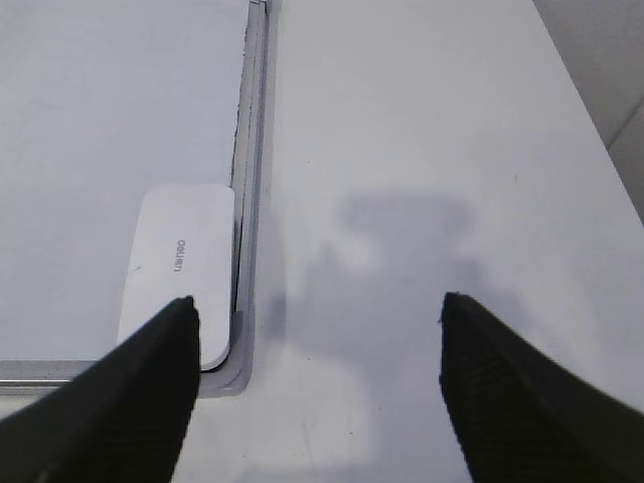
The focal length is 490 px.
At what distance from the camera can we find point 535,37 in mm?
538

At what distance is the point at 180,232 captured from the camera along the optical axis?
0.32 m

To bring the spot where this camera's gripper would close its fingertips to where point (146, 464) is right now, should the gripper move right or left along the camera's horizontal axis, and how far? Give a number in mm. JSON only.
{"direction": "left", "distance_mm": 30}

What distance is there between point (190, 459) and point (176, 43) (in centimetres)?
38.5

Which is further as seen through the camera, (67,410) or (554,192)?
(554,192)

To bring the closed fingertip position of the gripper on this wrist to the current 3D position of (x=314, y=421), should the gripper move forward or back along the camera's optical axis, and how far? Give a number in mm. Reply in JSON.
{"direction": "forward", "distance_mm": 174}

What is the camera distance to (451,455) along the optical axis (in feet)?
0.94

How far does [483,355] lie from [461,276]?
10.74 inches

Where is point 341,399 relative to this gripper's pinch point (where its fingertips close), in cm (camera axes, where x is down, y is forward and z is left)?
(8.3, 18.2, -1.2)

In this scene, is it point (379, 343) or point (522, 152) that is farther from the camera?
point (522, 152)

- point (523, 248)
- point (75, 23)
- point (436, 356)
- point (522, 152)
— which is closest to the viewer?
point (436, 356)

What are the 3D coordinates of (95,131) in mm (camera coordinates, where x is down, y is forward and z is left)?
(-77, 416, 192)

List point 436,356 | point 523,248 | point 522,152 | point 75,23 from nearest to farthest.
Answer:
1. point 436,356
2. point 523,248
3. point 522,152
4. point 75,23

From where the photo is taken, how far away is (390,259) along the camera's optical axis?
1.193 feet

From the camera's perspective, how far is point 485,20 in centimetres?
55.3

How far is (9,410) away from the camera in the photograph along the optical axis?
0.29 meters

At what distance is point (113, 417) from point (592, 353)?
334 mm

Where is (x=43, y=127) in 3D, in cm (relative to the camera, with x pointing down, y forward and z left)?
(-8.0, 41.4, 23.4)

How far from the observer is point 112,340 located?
309 millimetres

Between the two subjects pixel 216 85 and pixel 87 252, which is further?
pixel 216 85

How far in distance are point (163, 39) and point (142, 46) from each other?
0.073 feet

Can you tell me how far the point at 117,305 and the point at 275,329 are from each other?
0.10 meters

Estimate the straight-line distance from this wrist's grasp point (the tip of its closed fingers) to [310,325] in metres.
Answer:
0.21

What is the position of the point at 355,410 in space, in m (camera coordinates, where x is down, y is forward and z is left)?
(0.113, 0.300, -0.019)

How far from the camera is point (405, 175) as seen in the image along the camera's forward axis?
41.3 cm

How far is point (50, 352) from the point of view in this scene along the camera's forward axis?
0.995 ft
